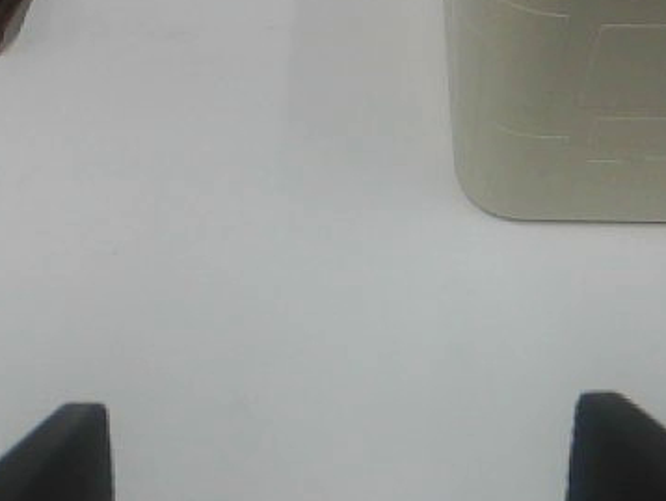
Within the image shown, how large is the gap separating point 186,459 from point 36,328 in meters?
0.094

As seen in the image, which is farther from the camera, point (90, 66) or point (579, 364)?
point (90, 66)

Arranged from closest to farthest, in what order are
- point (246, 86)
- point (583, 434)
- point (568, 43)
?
point (583, 434) < point (568, 43) < point (246, 86)

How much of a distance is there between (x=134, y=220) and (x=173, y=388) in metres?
0.096

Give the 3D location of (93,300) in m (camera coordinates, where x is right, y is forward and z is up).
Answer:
(-0.107, 0.419, -0.022)

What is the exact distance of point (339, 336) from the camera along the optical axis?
0.406 m

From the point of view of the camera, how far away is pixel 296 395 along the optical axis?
1.274 feet

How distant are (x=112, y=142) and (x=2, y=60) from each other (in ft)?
0.308

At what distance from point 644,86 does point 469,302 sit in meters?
0.121

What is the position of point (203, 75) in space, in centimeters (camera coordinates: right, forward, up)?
(-7.1, 51.0, 9.6)

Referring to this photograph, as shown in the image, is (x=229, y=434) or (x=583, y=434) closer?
(x=583, y=434)

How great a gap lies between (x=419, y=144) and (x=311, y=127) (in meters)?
0.057

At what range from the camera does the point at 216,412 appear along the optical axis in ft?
1.263

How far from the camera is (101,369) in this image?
0.398m

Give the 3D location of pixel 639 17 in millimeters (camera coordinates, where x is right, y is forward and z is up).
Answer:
(105, 318, 80)

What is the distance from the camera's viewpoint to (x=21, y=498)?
91 mm

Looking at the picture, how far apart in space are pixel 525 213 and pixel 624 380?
0.086 meters

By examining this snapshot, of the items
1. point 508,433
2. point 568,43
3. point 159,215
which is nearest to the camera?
point 568,43

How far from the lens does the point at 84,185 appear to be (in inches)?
18.15

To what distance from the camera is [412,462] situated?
14.56 inches

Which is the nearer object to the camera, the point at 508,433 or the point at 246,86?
the point at 508,433

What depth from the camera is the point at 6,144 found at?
47.9 cm

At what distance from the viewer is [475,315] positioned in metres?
0.410
